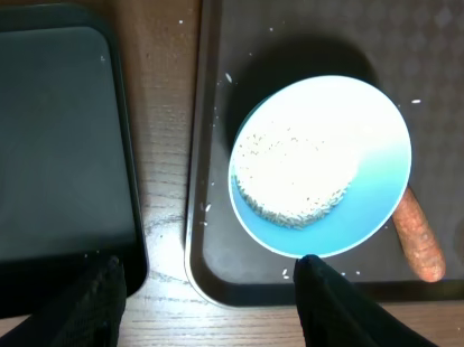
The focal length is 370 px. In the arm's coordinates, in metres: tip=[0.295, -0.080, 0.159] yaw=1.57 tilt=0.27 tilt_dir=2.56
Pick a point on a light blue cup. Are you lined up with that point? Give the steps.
Light blue cup: pixel (327, 100)
Where the gripper would land: (169, 139)
Error right in the image ~ 0.104 m
Error up in the image ~ 0.030 m
Image right, in the arm's axes = (cos(yaw), sin(yaw)) = (cos(1.57), sin(1.57)) = (0.001, 1.000)
Image up, in the arm's axes = (-sin(yaw), cos(yaw)) = (-1.000, 0.001)
Move = error right * image right + error up * image up = 0.104 * (0.001, 1.000) + 0.030 * (-1.000, 0.001) = (-0.030, 0.104) m
Target = tip + move = (0.295, -0.080) + (-0.030, 0.104) = (0.265, 0.024) m
Distance to move = sqrt((-0.030)**2 + 0.104**2) = 0.108 m
Lined up (within 0.02 m)? 0.108 >= 0.02, so no
